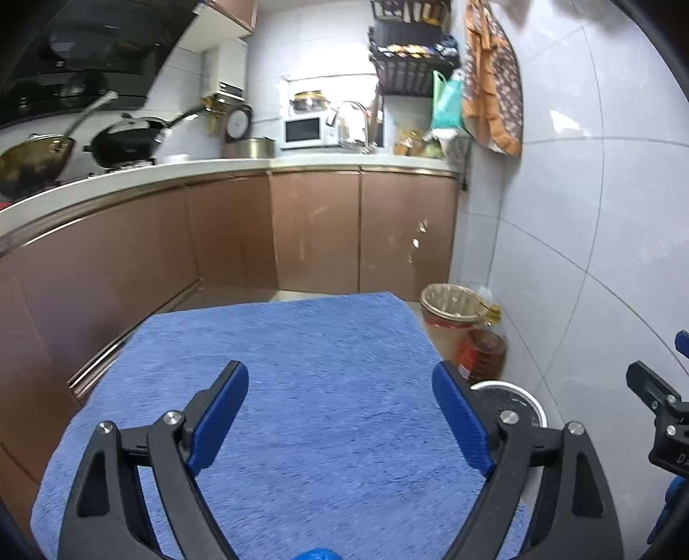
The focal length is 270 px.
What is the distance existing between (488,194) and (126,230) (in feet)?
3.940

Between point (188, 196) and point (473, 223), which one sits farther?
point (473, 223)

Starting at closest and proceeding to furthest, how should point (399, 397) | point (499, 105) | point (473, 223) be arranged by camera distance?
1. point (399, 397)
2. point (499, 105)
3. point (473, 223)

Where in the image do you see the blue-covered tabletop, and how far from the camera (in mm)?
(302,388), 343 mm

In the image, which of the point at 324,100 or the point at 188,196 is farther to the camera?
the point at 324,100

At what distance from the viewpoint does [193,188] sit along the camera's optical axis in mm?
695

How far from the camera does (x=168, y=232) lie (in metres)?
0.626

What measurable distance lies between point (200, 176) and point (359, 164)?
0.694m

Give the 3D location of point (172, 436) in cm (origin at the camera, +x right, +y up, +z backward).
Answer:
(-5.1, -4.4, -5.8)

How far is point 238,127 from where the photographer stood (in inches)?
56.99

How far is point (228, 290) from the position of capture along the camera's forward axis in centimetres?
97.7

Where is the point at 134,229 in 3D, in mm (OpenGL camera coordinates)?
(-516, 150, -499)

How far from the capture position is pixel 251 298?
3.817 ft

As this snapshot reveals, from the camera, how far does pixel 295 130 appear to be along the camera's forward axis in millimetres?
1543

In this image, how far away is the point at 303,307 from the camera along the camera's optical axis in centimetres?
53.8

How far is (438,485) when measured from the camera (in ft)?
0.668

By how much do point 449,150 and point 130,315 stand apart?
1.220 meters

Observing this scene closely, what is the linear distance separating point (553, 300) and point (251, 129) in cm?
199.0
